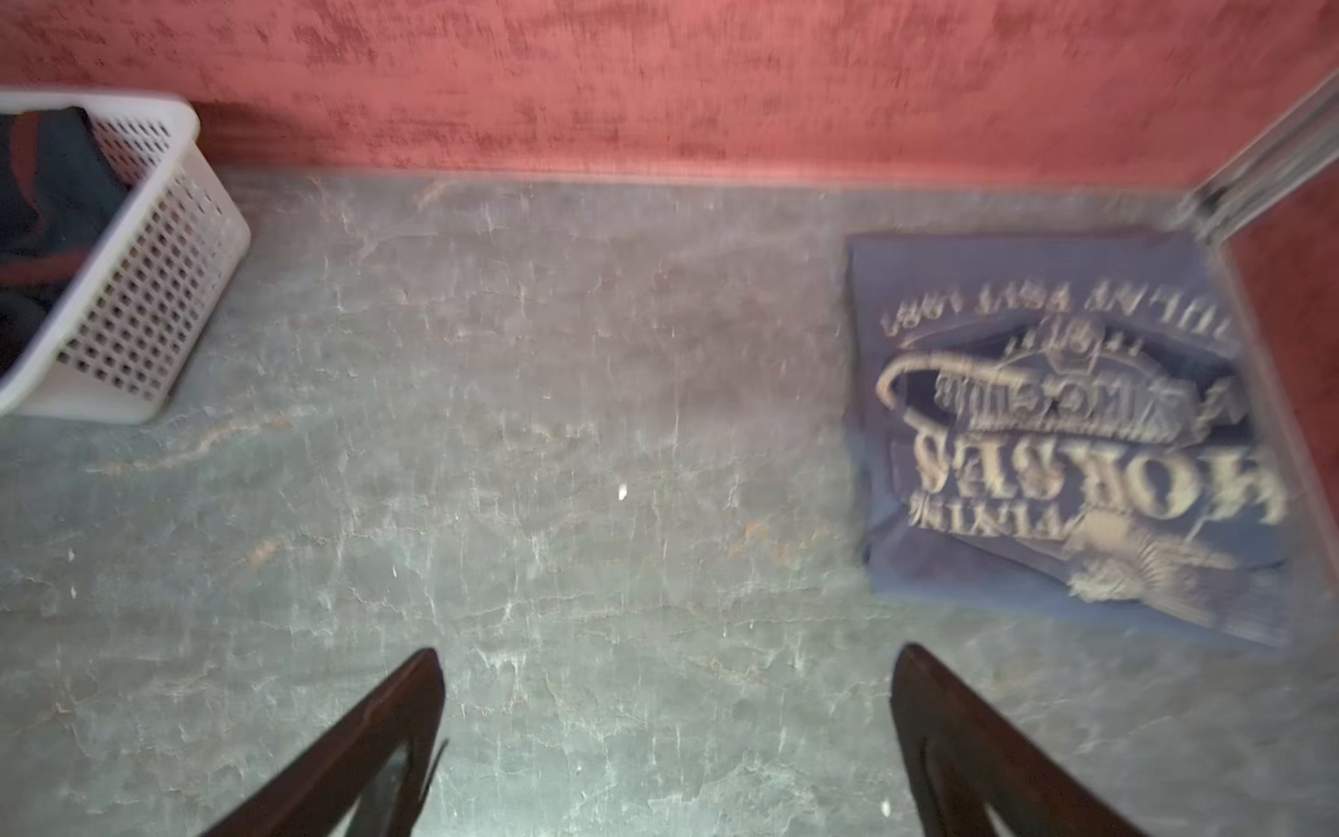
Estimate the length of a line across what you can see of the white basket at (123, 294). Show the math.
Actual size ≈ 25.2 cm
Opposite edges: (125, 94), (125, 422)
Size in the image = 422 − 94 = 328 px
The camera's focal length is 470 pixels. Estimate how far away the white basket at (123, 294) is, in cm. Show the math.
Distance from the camera = focal length × actual size ÷ size in the image = 470 × 25.2 ÷ 328 = 36.1 cm
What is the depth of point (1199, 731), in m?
0.27
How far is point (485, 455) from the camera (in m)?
0.36
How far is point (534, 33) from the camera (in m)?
0.37
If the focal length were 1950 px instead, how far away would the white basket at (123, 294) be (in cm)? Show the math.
Distance from the camera = focal length × actual size ÷ size in the image = 1950 × 25.2 ÷ 328 = 149.8 cm
